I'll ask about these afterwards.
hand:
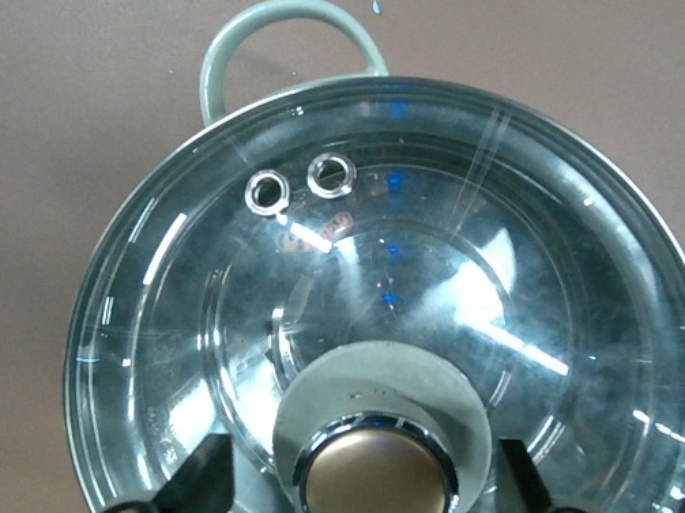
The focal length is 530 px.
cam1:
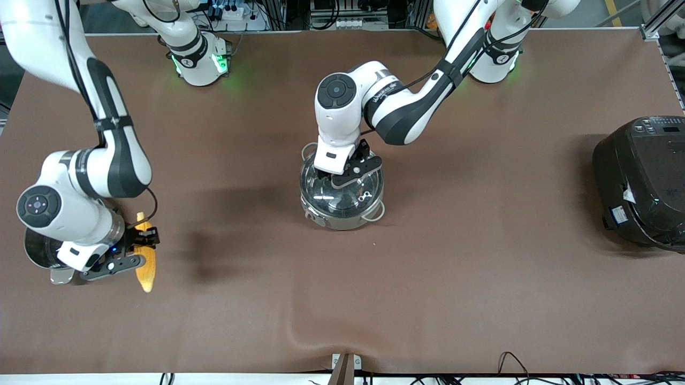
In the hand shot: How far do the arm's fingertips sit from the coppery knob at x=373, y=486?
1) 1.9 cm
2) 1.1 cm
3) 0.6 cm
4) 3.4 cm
4) 3.4 cm
